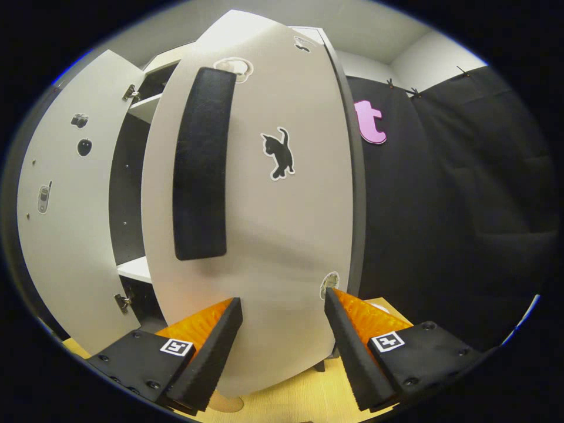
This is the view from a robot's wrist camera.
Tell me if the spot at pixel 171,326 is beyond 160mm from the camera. no
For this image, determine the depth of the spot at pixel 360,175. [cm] about 27.8cm
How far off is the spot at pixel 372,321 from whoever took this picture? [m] about 0.085m
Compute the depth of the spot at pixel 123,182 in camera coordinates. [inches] about 13.9in
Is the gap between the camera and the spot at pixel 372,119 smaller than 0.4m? no
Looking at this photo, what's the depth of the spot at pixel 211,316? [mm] about 105mm
